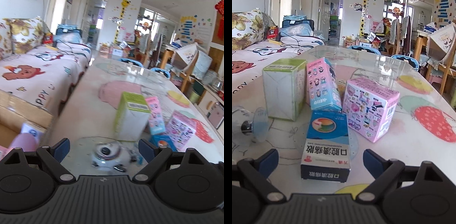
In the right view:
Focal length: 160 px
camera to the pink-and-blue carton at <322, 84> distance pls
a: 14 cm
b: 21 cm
b
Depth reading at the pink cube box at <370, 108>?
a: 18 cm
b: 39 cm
a
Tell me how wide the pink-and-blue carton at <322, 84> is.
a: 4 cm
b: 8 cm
a
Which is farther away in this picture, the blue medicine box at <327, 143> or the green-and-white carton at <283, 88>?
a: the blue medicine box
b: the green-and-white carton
b
